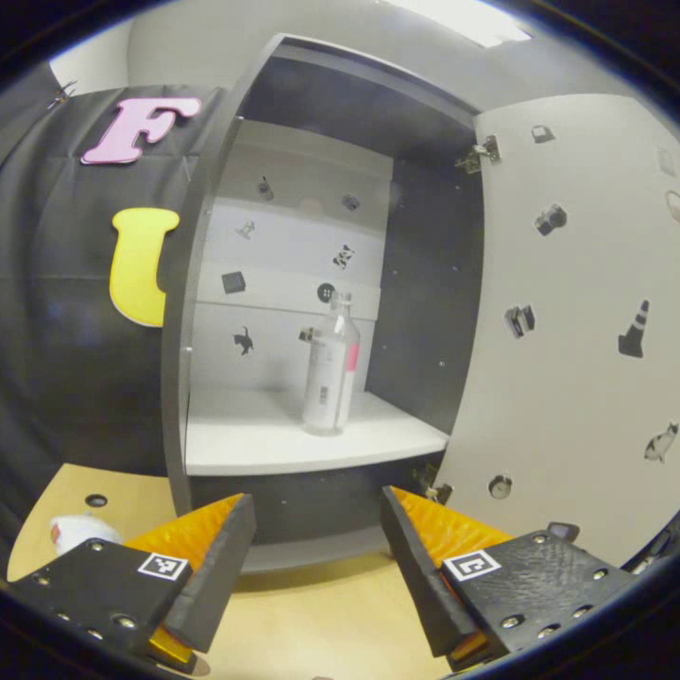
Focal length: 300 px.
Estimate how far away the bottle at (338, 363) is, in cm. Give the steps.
True size ≈ 6.0 cm
Edges: (309, 363), (356, 363)
Apparent size = 356 − 309 = 47 px
Distance from the camera = focal length × true size / apparent size = 300 × 6.0 / 47 = 38.3 cm
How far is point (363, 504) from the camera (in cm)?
47.1
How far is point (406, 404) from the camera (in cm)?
51.5
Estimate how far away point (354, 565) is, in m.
0.437
